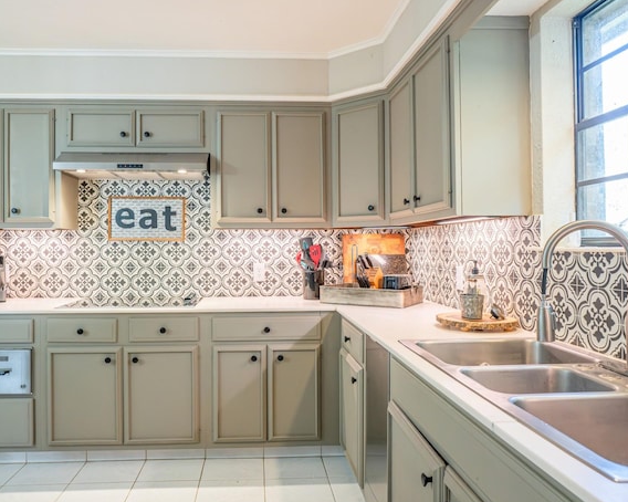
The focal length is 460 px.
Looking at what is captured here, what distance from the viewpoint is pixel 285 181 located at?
305cm

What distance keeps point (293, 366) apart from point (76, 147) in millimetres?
1958

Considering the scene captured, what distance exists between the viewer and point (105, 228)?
129 inches

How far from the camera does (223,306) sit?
9.28ft

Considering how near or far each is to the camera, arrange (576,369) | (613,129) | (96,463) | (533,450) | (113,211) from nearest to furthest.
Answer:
(533,450), (576,369), (613,129), (96,463), (113,211)

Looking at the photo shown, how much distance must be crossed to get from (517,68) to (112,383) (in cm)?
265

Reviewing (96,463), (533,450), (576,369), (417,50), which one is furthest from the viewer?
(96,463)

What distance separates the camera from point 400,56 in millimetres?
2521

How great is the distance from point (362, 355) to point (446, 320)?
1.40 ft

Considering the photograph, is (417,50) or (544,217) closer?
(544,217)

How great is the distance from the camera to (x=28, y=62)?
9.75 feet

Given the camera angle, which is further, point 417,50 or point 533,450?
point 417,50

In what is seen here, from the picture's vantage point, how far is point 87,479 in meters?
2.55

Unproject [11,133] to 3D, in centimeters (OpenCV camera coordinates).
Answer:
(-193, -75, 295)

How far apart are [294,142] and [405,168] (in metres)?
0.85

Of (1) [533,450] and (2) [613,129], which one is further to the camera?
(2) [613,129]

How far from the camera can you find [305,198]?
3065 mm

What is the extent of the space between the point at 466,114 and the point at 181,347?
1.98 metres

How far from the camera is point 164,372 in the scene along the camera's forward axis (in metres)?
2.74

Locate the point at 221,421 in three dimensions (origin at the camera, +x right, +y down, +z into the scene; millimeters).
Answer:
(-546, 1010, 2756)

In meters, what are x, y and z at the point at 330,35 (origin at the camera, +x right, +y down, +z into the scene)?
(0.10, -1.31, 2.82)

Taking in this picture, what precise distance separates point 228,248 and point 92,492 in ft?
5.41

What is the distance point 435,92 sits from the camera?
2.10 meters
